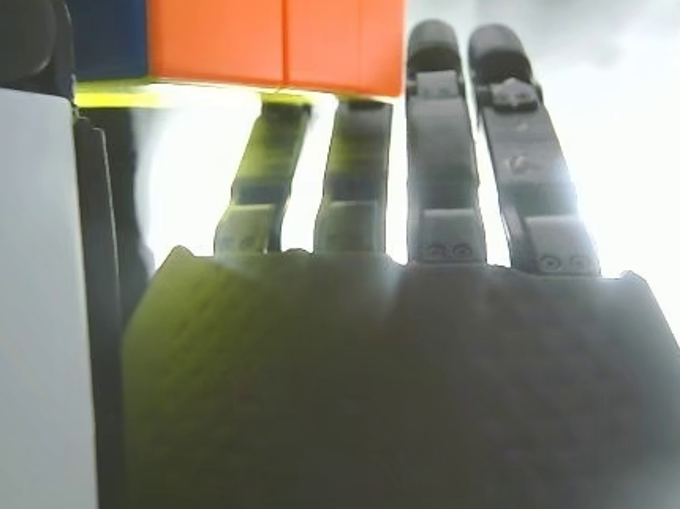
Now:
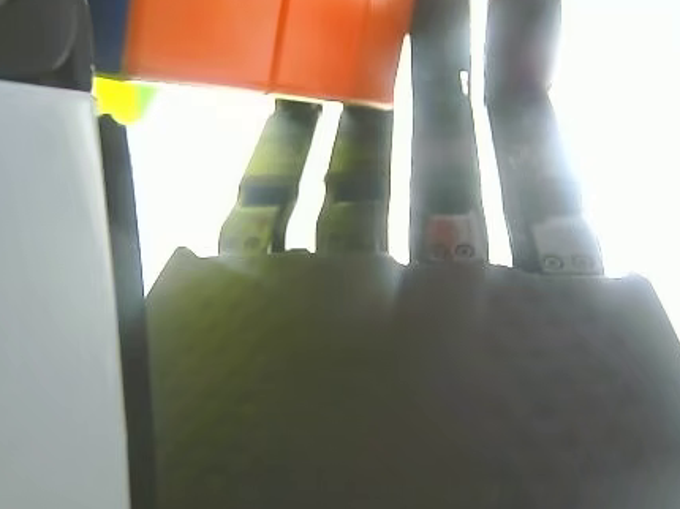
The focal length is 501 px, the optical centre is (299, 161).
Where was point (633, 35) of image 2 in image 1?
[639, 186]
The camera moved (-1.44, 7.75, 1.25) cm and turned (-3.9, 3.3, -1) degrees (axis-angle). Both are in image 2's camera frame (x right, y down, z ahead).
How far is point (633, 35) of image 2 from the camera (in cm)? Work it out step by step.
Match in image 1: (639, 186)
Lens distortion: too large to triangulate
Estimated depth ≈ 30.5 cm
